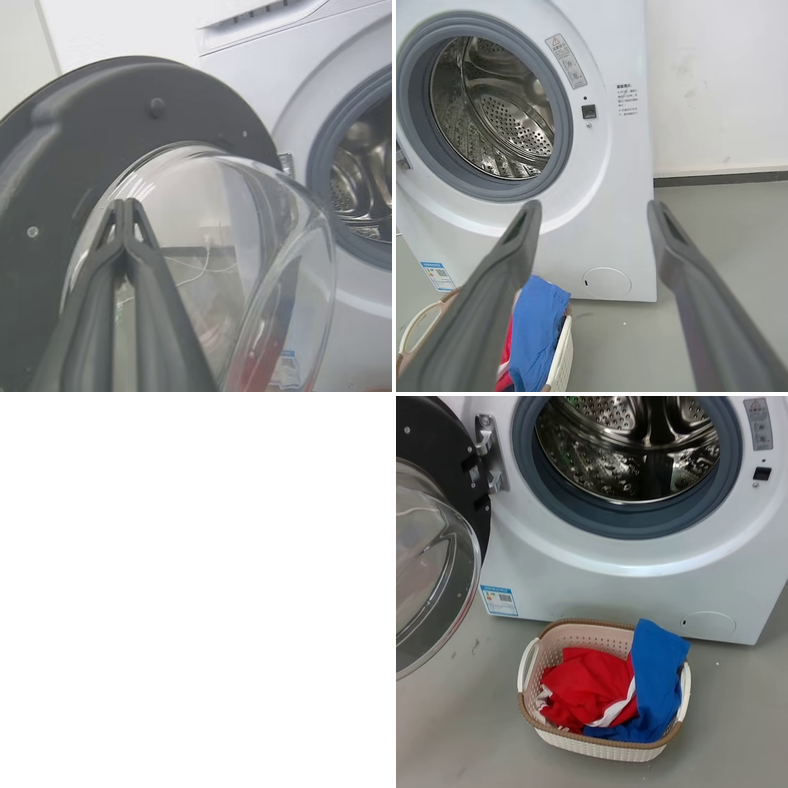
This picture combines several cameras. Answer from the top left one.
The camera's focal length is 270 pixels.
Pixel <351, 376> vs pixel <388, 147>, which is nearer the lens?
Pixel <388, 147>
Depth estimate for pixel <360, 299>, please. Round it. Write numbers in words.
Fifty-three centimetres
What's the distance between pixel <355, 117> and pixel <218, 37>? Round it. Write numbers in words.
Twenty-four centimetres
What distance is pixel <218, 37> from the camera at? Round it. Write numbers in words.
Forty-three centimetres
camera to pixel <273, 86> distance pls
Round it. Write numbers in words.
Forty-three centimetres
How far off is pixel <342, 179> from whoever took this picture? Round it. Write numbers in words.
Forty-nine centimetres
